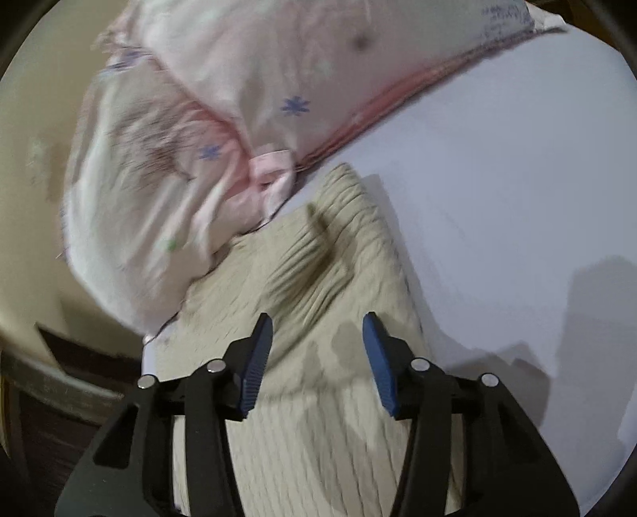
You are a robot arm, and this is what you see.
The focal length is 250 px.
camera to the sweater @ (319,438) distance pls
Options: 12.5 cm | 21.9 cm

12.5 cm

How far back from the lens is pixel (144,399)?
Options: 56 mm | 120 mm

56 mm

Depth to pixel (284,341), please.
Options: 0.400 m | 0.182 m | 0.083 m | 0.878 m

0.182 m

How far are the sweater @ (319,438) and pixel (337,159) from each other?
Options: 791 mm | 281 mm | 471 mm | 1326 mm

281 mm

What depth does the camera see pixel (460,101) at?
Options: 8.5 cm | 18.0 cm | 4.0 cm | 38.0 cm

18.0 cm

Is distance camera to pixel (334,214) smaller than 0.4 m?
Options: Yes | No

Yes

